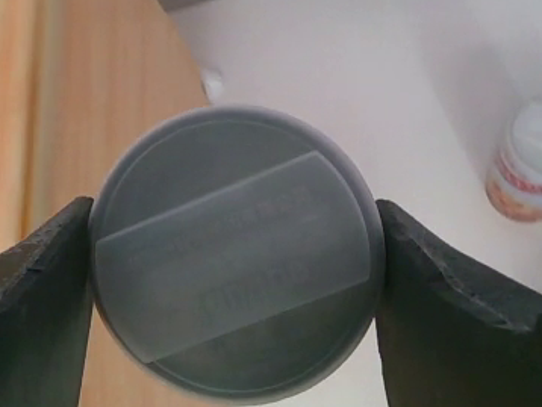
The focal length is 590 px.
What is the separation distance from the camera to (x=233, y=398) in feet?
0.434

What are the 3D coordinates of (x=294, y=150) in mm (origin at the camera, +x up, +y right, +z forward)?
(12, 5, 127)

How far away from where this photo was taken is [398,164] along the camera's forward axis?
1.803 ft

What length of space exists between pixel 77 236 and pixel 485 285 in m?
0.077

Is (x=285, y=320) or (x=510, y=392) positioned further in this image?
(x=285, y=320)

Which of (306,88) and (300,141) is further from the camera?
(306,88)

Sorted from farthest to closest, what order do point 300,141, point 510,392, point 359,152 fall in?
point 359,152 → point 300,141 → point 510,392

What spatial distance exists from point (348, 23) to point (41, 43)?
0.393 metres

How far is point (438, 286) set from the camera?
98mm

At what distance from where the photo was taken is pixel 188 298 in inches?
5.09

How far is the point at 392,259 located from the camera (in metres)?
0.124

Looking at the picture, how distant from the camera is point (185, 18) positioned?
25.26 inches

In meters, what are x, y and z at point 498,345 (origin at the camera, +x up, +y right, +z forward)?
(-0.018, 0.028, 0.077)

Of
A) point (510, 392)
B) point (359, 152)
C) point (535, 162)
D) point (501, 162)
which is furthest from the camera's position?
point (359, 152)

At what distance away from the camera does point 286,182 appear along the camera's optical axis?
0.127 meters

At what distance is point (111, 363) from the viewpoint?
30.1 centimetres

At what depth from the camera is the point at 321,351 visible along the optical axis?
0.130 meters

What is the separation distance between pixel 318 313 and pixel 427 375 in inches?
1.17

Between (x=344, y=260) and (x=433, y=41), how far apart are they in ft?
1.656

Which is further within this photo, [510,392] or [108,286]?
[108,286]

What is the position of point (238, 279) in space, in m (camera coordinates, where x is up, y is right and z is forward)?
(-0.016, -0.007, 0.129)

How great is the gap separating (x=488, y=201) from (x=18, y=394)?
0.494 meters

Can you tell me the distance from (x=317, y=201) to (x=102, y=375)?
205 mm
